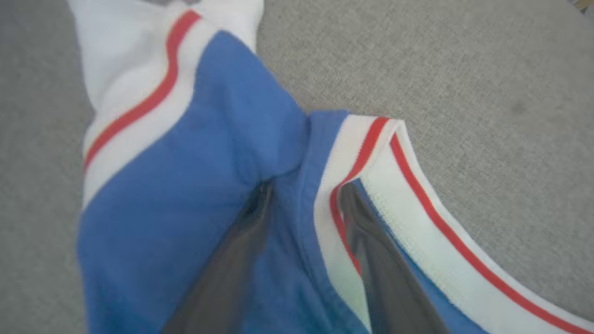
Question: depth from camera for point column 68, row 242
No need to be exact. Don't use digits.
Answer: nine centimetres

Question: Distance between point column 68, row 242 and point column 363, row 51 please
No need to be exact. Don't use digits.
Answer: fifteen centimetres

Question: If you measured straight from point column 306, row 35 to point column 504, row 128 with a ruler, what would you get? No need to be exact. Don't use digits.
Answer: ten centimetres

